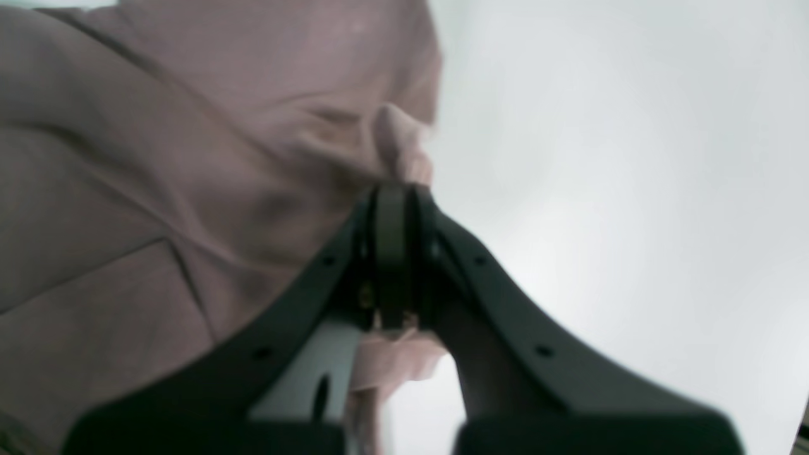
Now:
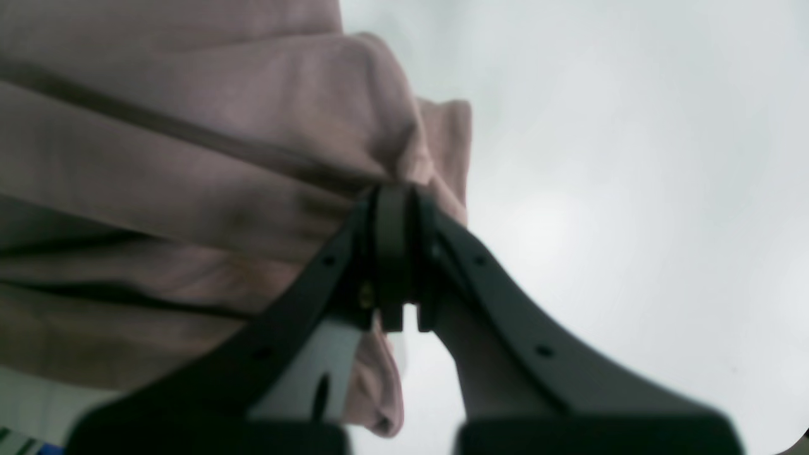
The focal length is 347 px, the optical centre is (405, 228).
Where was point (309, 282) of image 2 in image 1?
on the gripper
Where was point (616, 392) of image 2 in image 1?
on the gripper
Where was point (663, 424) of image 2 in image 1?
on the gripper
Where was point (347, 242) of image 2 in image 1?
on the gripper
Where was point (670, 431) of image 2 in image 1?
on the gripper
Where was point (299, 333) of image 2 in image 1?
on the gripper
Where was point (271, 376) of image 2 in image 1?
on the gripper
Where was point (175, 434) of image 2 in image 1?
on the gripper
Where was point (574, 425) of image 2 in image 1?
on the gripper
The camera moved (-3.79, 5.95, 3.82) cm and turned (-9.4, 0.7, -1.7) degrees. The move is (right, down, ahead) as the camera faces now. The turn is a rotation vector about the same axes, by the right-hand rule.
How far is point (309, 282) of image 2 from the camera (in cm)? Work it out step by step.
Match in image 1: it moves with the camera, so can't triangulate
Depth: about 7.7 cm
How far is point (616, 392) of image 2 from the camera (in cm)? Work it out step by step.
Match in image 1: it moves with the camera, so can't triangulate
Depth: about 5.1 cm
